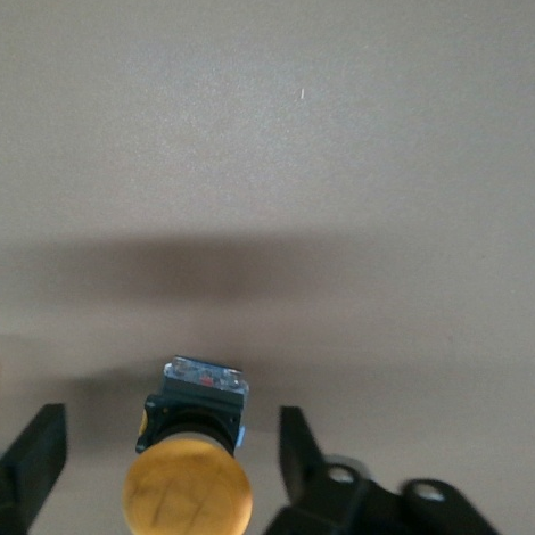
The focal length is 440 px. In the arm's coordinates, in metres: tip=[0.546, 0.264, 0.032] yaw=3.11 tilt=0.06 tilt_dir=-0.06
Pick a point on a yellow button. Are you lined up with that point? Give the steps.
Yellow button: pixel (184, 490)
Where the gripper would land: (176, 423)
Offset right in the image: about 0.007 m
Offset up in the image: about -0.002 m
Image right, in the arm's axes = (cos(yaw), sin(yaw)) = (cos(3.11), sin(3.11)) = (-1.000, 0.032)
Image up, in the arm's axes = (-sin(yaw), cos(yaw)) = (-0.032, -1.000)
Move = offset right * image right + offset up * image up = 0.007 * (-1.000, 0.032) + (-0.002) * (-0.032, -1.000) = (-0.007, 0.002) m
Target = tip + move = (0.546, 0.264) + (-0.007, 0.002) = (0.539, 0.266) m
Length of the move = sqrt((-0.007)^2 + 0.002^2) = 0.007 m
Lined up (within 0.02 m)? 0.007 < 0.02, so yes
